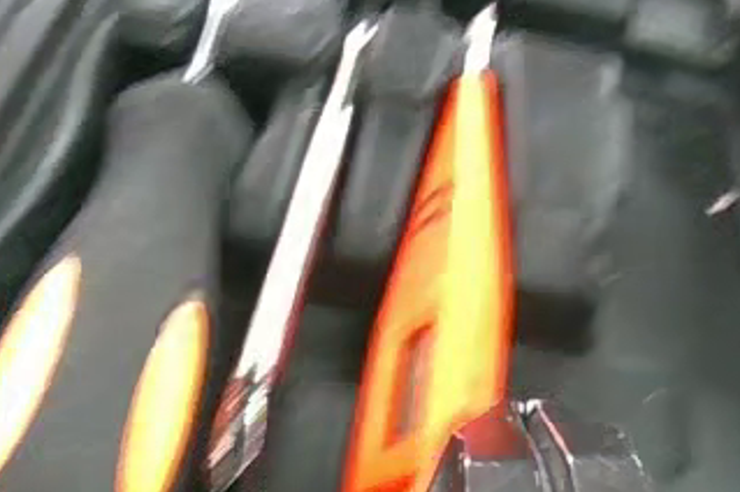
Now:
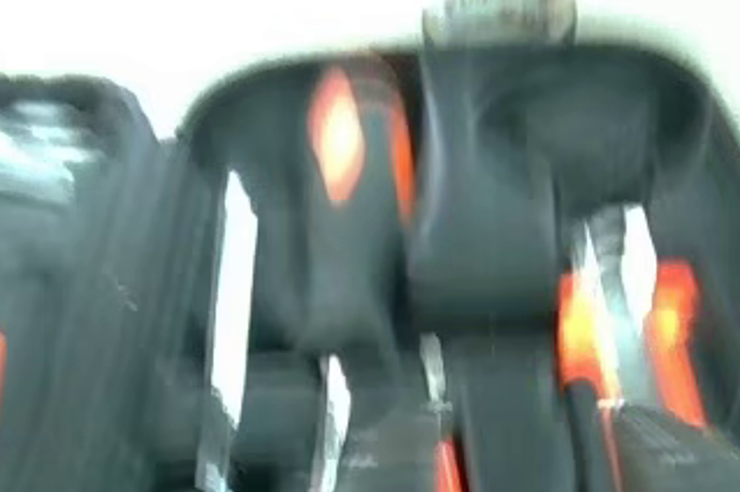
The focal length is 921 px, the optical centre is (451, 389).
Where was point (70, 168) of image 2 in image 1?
out of view
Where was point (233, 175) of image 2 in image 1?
out of view
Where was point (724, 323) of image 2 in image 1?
out of view
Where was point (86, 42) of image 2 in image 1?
out of view
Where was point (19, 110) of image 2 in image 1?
out of view
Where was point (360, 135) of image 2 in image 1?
out of view
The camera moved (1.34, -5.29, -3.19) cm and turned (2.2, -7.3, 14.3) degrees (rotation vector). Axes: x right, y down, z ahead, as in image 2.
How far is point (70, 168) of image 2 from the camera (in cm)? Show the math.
Same point in image 1: out of view, so can't triangulate
Depth by eye: about 23.1 cm
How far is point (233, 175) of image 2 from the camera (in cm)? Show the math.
Same point in image 1: out of view, so can't triangulate
Depth by eye: about 23.7 cm
